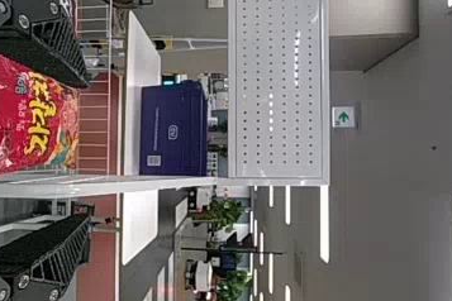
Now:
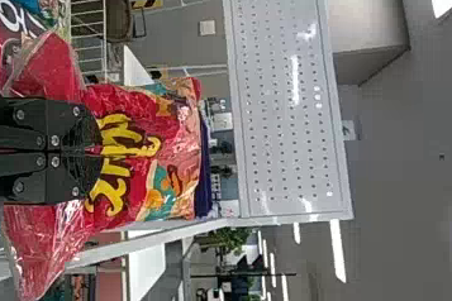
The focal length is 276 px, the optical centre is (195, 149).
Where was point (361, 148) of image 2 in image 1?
[359, 136]
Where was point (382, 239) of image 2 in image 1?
[368, 224]
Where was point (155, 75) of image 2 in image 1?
[159, 45]
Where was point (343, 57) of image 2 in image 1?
[351, 41]
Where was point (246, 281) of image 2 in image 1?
[234, 257]
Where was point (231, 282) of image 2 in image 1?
[220, 257]
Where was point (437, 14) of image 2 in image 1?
[450, 3]
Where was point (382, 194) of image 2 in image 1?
[373, 181]
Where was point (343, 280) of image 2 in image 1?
[326, 260]
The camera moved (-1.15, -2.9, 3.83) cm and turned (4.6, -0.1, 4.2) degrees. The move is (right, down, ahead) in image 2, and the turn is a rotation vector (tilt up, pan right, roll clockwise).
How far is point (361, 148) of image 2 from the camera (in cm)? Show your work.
In image 1: (359, 136)
Lens distortion: small
With the camera's turn undone = (359, 136) rotated by (-4.6, 0.1, -4.2) degrees = (359, 146)
Parallax in x = 359 - 361 = -2 px, too small to triangulate
Estimated depth ≈ 293.2 cm
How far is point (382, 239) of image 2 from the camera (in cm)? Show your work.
In image 1: (368, 224)
Lens distortion: small
With the camera's turn undone = (368, 224) rotated by (-4.6, 0.1, -4.2) degrees = (379, 235)
Parallax in y = 235 - 239 = -4 px, too small to triangulate
Estimated depth ≈ 267.1 cm
